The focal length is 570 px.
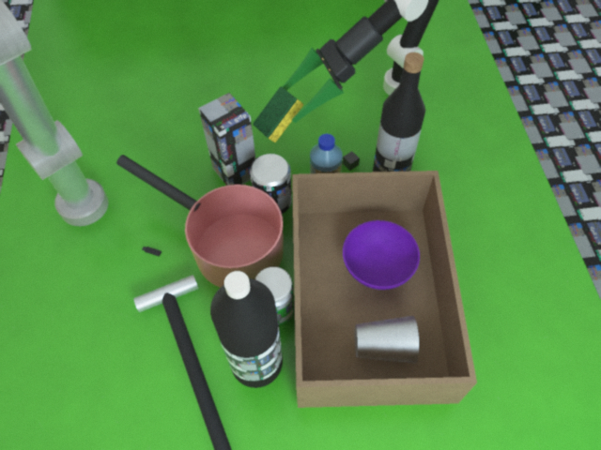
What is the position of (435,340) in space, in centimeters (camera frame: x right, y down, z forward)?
(23.0, 19.8, 97.1)

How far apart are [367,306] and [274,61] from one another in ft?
2.12

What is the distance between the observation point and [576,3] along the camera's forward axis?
2489 millimetres

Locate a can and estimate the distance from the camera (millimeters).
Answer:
[273, 178], 1021 millimeters

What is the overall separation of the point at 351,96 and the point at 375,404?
2.237 ft

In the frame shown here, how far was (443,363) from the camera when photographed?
0.95 meters

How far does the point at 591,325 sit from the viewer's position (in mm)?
984

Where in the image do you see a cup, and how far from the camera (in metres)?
(388, 339), 0.901 metres

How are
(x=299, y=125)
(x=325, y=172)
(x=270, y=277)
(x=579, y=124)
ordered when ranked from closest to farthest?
(x=270, y=277)
(x=325, y=172)
(x=299, y=125)
(x=579, y=124)

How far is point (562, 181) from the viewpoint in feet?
6.54

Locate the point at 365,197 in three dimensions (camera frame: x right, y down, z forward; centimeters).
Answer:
(12.3, -5.2, 106.6)

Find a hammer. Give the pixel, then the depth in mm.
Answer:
[188,353], 941 mm

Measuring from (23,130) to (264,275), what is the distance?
17.07 inches

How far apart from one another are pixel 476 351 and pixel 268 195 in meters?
0.45

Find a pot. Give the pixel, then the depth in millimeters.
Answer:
(225, 226), 1094 millimeters

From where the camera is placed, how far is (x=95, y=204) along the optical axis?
1087mm

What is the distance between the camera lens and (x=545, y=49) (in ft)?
7.68

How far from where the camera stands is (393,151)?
1049 mm

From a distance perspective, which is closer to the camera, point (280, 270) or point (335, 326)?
point (280, 270)

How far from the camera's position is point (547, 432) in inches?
35.17

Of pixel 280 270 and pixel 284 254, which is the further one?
pixel 284 254
